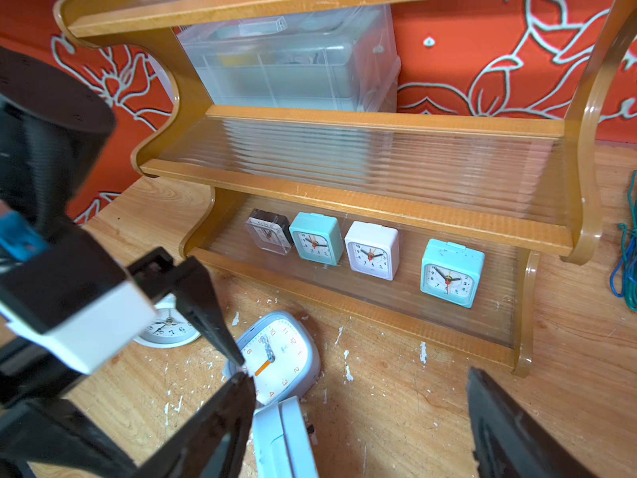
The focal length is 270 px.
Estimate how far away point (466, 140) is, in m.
0.28
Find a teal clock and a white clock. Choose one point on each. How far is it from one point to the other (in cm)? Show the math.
Teal clock: pixel (452, 264), depth: about 28.1 cm
White clock: pixel (169, 332), depth: about 34.7 cm
Difference across the image: about 35.7 cm
Depth difference = 34.7 - 28.1 = 6.6 cm
Straight-line distance = sqrt(difference across the image^2 + depth difference^2) = sqrt(35.7^2 + 6.6^2) = 36.3 cm
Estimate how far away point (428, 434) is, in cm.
26.4
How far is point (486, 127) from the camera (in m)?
0.28
